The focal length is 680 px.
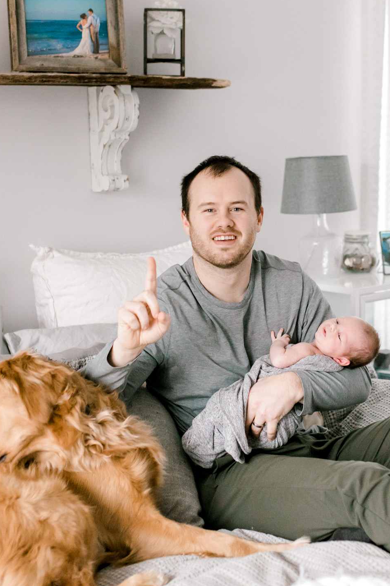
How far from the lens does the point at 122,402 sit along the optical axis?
1442mm

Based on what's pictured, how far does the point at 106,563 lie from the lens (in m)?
1.25

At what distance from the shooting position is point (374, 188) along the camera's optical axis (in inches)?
134

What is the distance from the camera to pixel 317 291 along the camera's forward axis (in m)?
1.88

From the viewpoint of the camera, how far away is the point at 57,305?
2.22m

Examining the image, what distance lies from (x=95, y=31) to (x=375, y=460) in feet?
5.56

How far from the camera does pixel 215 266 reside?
67.0 inches

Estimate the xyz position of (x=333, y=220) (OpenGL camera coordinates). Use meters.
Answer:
(0.69, 0.36, -3.41)

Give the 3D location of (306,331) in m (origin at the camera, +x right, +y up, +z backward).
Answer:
(0.30, -0.10, -1.82)

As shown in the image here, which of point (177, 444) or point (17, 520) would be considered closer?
point (17, 520)

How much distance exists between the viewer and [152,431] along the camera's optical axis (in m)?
1.45

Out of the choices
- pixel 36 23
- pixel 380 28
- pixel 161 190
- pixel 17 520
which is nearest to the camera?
pixel 17 520

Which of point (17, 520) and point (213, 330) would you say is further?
point (213, 330)

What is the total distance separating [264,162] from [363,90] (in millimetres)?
713

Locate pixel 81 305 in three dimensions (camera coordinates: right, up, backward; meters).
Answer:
(-0.37, -0.04, -2.20)

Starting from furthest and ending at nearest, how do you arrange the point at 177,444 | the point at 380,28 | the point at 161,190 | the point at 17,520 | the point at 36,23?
the point at 380,28
the point at 161,190
the point at 36,23
the point at 177,444
the point at 17,520

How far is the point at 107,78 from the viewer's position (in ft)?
7.59

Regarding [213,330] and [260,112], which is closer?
[213,330]

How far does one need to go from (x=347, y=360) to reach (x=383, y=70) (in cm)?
219

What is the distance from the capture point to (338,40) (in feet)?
10.8

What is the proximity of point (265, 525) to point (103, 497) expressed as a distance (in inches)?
14.3

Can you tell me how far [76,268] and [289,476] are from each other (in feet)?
3.73

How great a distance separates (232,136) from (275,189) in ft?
1.08
